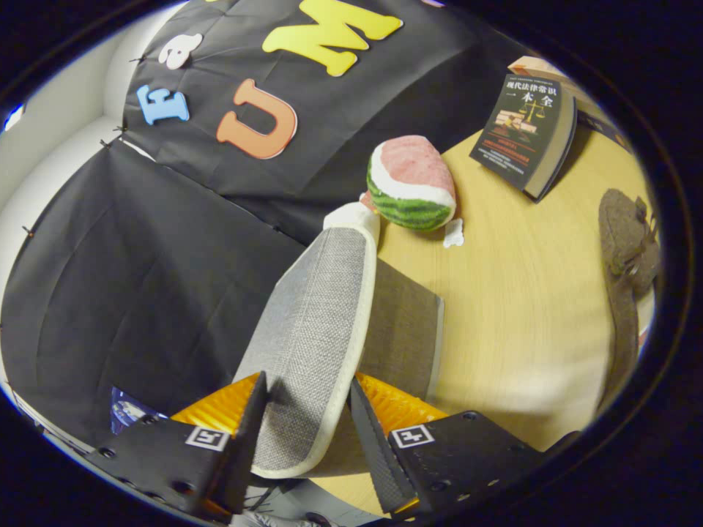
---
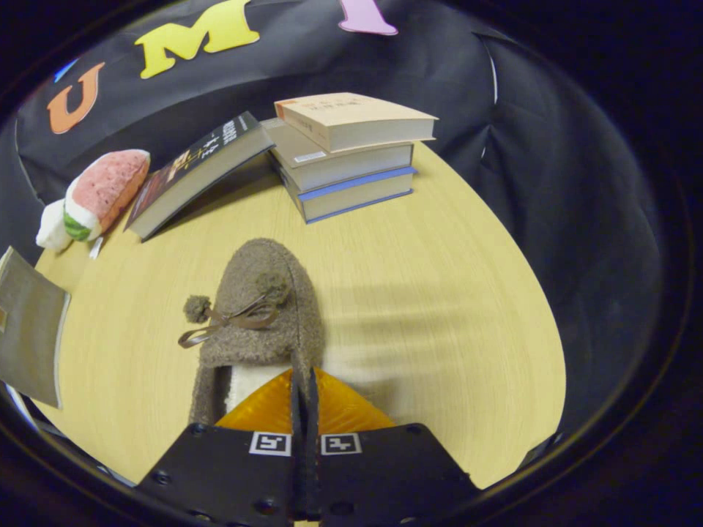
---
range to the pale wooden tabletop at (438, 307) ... 20 cm
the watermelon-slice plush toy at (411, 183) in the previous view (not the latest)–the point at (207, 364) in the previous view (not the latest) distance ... 107 cm
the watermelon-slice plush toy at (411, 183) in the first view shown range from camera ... 34 cm
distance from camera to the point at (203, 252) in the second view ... 25 cm
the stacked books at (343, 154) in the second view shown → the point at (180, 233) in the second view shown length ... 26 cm
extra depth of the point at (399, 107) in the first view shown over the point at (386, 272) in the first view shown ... 27 cm
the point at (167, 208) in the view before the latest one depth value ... 78 cm
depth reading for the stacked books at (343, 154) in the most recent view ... 24 cm
